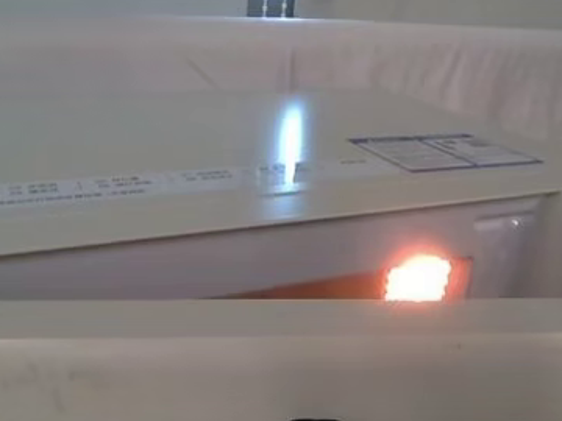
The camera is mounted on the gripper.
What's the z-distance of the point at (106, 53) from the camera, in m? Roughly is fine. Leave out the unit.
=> 0.49
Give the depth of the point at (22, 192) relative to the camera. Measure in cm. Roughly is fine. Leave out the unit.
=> 25
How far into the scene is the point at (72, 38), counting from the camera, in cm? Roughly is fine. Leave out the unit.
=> 47
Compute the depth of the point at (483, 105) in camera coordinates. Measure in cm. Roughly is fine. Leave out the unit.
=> 70
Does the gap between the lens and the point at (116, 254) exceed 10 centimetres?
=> yes
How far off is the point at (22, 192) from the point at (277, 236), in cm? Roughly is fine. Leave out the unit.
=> 10
